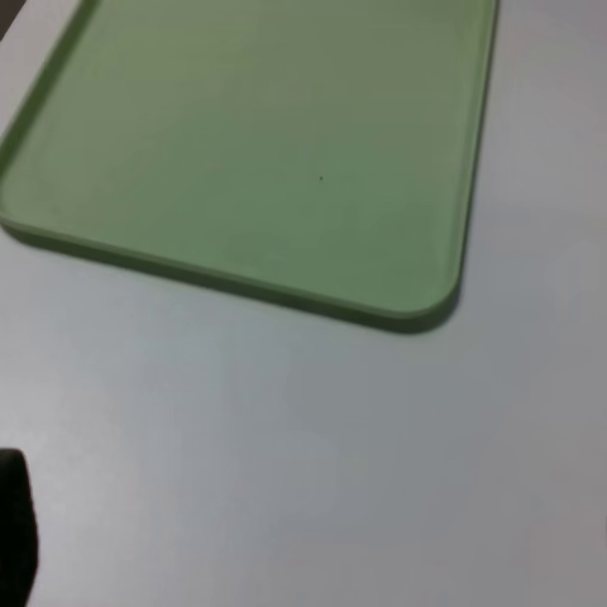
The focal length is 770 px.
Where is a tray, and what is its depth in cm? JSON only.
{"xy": [249, 152], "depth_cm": 45.3}
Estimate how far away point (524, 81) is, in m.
0.51
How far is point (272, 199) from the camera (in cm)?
43.6
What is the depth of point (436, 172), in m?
0.46
